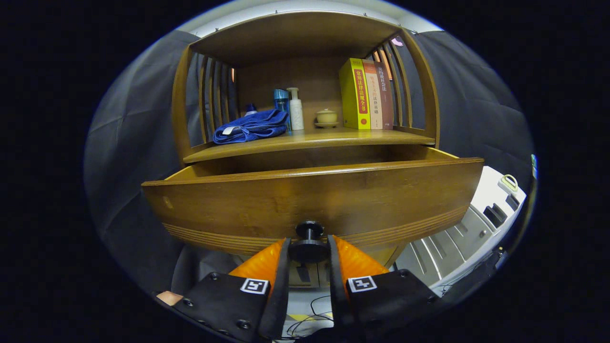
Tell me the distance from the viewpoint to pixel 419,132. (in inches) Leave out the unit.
11.9
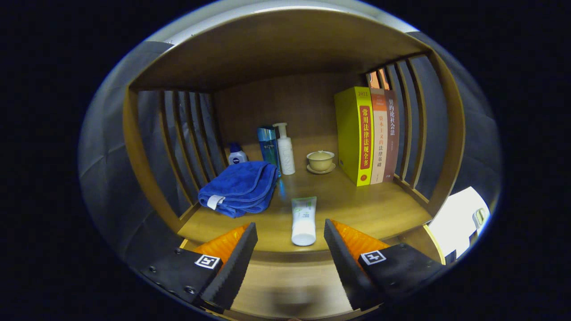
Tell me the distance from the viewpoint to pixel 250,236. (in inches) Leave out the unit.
4.7
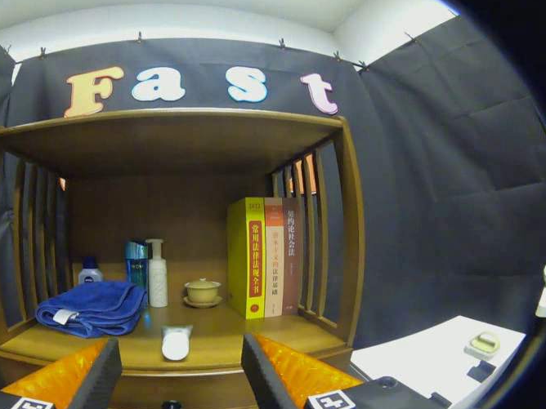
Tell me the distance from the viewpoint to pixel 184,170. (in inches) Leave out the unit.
26.1
